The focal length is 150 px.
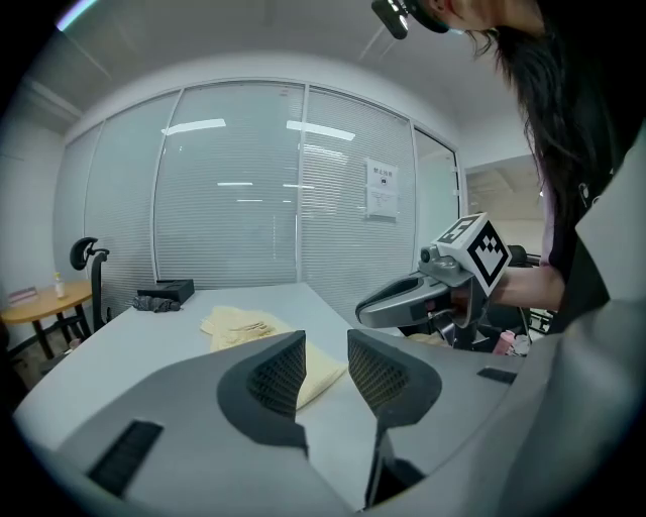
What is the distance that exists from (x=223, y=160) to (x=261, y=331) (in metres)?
1.092

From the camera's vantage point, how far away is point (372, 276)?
1233mm

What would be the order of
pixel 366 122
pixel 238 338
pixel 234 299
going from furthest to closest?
pixel 366 122 > pixel 234 299 > pixel 238 338

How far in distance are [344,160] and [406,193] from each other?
0.634 metres

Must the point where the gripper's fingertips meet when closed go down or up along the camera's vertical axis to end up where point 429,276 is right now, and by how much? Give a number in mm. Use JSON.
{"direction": "up", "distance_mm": 31}

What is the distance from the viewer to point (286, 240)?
1.011m

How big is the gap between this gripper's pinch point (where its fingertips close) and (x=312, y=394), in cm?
25.1

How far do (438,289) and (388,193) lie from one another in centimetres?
126.3

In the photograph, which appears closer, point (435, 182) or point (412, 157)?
point (412, 157)

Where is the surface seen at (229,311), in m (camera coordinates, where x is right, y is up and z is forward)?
(-0.367, -0.209, 0.525)

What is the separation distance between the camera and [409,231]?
1282 millimetres

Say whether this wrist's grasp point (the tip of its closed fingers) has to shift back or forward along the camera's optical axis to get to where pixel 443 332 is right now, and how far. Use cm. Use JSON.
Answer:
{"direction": "forward", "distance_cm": 2.9}

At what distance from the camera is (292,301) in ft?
2.393

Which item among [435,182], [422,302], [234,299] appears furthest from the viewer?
[435,182]

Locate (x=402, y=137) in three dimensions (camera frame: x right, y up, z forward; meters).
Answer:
(0.756, 1.160, 1.143)

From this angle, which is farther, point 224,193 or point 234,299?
point 224,193

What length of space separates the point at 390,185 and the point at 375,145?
364 millimetres

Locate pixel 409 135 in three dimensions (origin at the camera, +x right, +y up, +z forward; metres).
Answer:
(0.857, 1.227, 1.160)

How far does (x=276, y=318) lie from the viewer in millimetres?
550

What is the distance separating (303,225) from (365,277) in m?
0.643

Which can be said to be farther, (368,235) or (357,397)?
(368,235)

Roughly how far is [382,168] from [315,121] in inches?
25.64

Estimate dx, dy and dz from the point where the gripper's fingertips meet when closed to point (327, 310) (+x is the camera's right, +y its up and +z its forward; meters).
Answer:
(0.009, -0.173, 0.530)

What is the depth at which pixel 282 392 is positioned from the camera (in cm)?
6.7

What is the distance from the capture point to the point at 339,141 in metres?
1.006

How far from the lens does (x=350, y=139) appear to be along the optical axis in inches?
40.34

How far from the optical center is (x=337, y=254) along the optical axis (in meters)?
1.124
